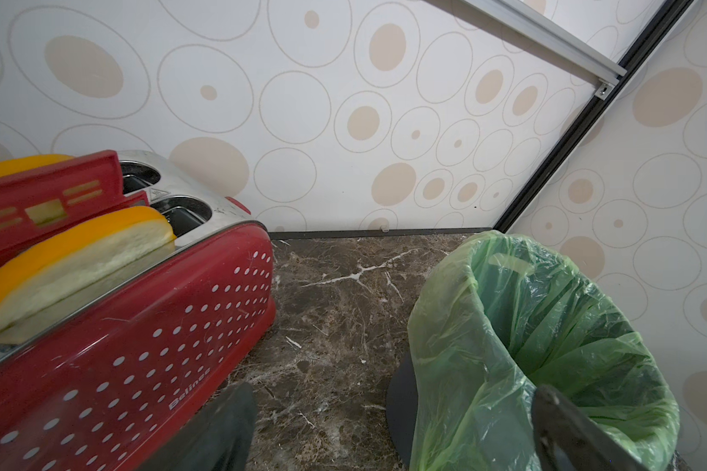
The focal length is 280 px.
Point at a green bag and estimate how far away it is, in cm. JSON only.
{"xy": [513, 324], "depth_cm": 36.8}
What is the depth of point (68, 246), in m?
0.157
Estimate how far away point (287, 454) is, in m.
0.315
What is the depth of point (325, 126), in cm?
46.2
